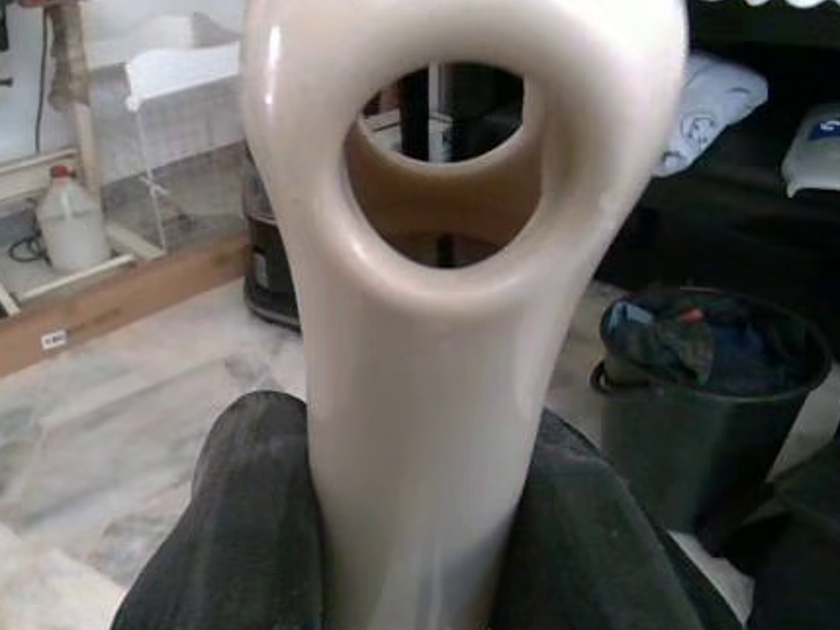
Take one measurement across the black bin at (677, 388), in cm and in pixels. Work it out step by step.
Physical size ≈ 24.6 cm
Endpoints: (605, 345), (778, 449)
Size in the image = sqrt((778 - 605)^2 + (449 - 345)^2) = 202 px
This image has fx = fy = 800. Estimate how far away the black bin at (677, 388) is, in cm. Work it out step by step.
Distance from the camera = focal length * physical size / size in the image = 800 * 24.6 / 202 = 97.4 cm
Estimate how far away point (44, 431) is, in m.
1.347
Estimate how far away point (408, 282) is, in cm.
5.9
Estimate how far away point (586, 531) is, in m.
0.070
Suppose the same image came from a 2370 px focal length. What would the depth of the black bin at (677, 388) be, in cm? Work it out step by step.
Distance from the camera = focal length * physical size / size in the image = 2370 * 24.6 / 202 = 288.6 cm
